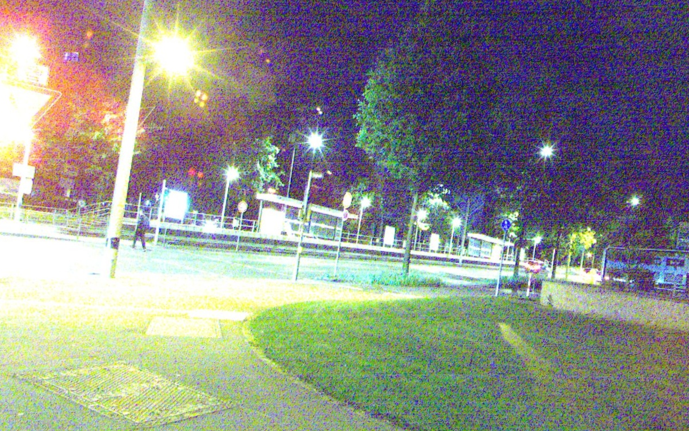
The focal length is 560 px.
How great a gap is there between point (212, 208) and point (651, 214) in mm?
48947

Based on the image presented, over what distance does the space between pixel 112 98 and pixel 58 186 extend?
21297 millimetres

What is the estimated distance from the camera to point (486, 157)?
918 inches

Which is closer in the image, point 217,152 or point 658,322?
point 658,322

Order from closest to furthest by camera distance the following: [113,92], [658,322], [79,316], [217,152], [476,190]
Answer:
[658,322] < [79,316] < [476,190] < [113,92] < [217,152]

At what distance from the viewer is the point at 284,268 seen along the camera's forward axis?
2666cm

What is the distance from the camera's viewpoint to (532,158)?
116 ft

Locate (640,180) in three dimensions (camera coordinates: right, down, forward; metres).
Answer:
(31.70, -3.66, 57.81)

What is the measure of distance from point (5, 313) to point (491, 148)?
19.4 meters

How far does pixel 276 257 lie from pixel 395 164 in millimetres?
11351

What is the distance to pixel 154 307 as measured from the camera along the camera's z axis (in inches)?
379

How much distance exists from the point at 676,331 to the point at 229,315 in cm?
669

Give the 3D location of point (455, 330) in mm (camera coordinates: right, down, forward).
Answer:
(1401, 1390, 6882)

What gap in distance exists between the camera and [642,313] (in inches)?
284

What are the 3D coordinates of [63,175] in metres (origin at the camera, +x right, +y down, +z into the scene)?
(-25.41, -3.35, 53.85)

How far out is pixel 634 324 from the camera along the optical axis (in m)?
6.68

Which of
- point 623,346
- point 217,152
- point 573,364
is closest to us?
point 573,364

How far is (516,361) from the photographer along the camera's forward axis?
5713 mm

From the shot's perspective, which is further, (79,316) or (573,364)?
(79,316)

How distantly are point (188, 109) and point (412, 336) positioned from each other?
72449 mm

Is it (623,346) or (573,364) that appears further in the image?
(623,346)

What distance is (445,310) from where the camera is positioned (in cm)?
825

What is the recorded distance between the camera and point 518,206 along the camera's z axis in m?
34.6
